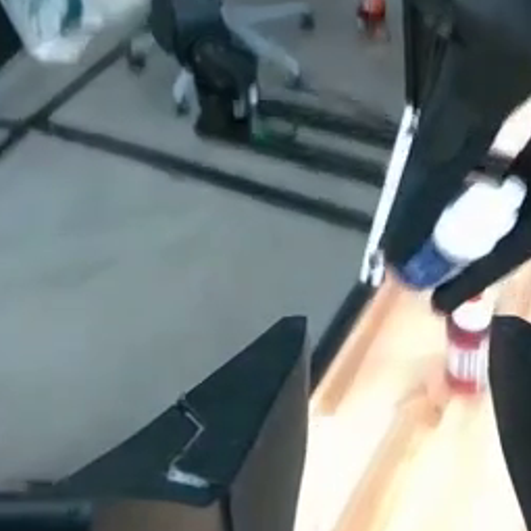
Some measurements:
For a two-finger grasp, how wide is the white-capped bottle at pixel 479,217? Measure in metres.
0.016 m
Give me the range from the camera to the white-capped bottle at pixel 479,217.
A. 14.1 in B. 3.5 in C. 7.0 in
C
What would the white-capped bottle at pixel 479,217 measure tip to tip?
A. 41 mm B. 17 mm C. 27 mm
A
